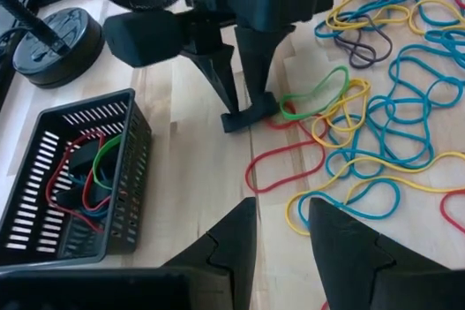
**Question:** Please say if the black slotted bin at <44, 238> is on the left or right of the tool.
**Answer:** To grasp the black slotted bin at <44, 238>, the jaws have to slide left.

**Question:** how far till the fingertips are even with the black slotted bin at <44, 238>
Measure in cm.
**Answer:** To be level with the black slotted bin at <44, 238>, the gripper must still advance 12.3 centimeters.

